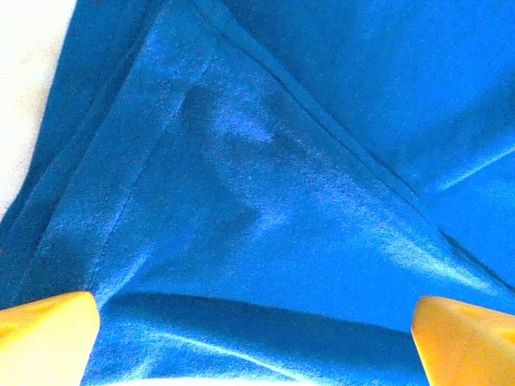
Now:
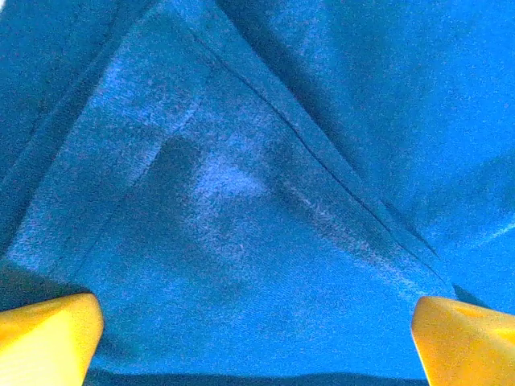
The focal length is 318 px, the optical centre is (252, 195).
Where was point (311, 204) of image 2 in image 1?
[303, 144]
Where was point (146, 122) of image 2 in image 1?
[173, 77]
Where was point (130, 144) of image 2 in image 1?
[163, 95]
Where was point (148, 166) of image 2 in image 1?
[176, 112]
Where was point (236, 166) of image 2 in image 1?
[241, 110]
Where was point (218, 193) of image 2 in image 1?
[229, 133]
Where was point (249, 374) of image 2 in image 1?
[261, 301]
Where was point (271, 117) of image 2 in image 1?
[265, 75]
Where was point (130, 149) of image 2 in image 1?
[163, 99]
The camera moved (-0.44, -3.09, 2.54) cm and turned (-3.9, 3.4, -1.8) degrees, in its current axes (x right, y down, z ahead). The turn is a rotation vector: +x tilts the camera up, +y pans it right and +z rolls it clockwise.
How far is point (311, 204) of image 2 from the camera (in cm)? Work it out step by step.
Match in image 1: (303, 144)
Lens distortion: small
Without the rotation = (303, 144) rotated by (3.9, -3.4, 1.8) degrees = (286, 123)
Disparity in y = 123 - 204 = -81 px
Pixels from centre = 123 - 195 = -72 px
Depth = (focal length × move down - pixels from centre × move ahead) / disparity = (318 × (-3.09) - (-72) × 2.54) / (-81) = (-982.62 - (-182.88)) / (-81) = -799.74 / (-81) = 9.9 cm
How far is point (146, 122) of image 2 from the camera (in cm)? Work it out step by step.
Match in image 1: (173, 77)
Lens distortion: small
Without the rotation = (173, 77) rotated by (3.9, -3.4, 1.8) degrees = (154, 47)
Disparity in y = 47 - 122 = -75 px
Pixels from centre = 47 - 195 = -148 px
Depth = (focal length × move down - pixels from centre × move ahead) / disparity = (318 × (-3.09) - (-148) × 2.54) / (-75) = (-982.62 - (-375.92)) / (-75) = -606.7 / (-75) = 8.1 cm
